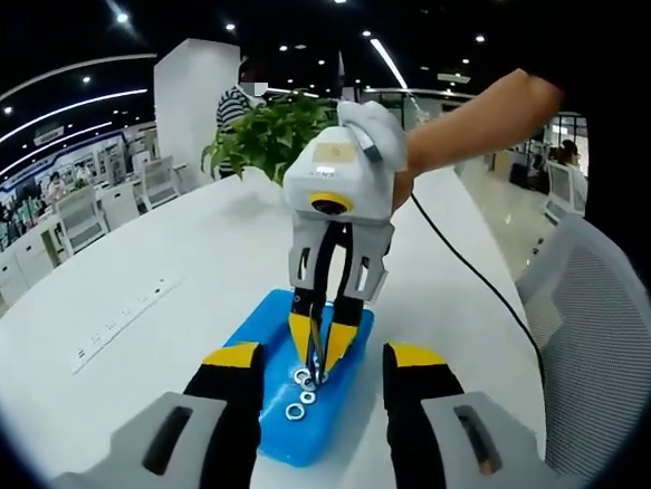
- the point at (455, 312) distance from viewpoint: 28.2 cm
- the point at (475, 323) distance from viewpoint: 25.7 cm
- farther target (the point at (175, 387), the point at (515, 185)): the point at (515, 185)
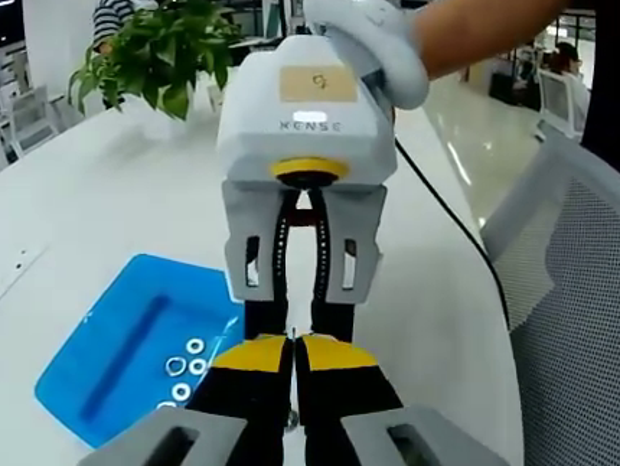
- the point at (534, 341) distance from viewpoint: 25.4 cm
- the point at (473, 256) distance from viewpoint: 31.8 cm
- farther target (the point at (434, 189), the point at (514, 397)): the point at (434, 189)
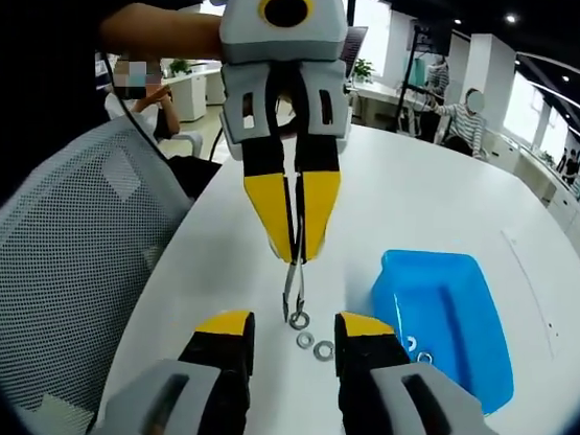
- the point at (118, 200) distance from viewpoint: 19.6 cm
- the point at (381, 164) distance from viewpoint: 44.0 cm
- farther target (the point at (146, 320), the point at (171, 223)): the point at (171, 223)
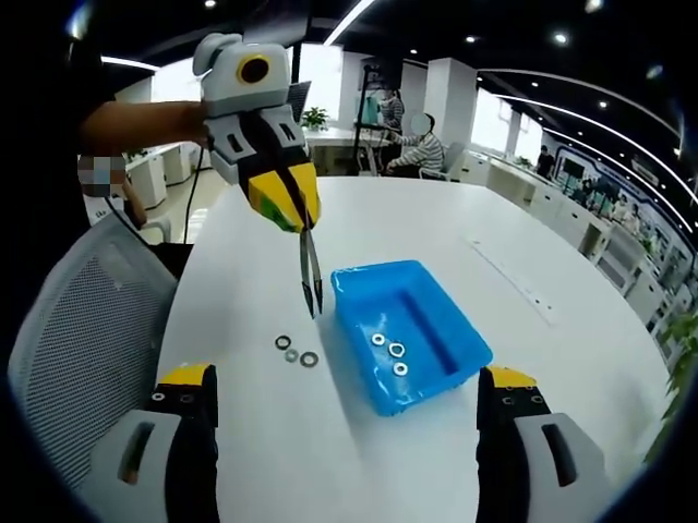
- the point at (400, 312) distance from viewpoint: 29.1 cm
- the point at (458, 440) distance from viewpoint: 15.7 cm
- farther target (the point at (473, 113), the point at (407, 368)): the point at (473, 113)
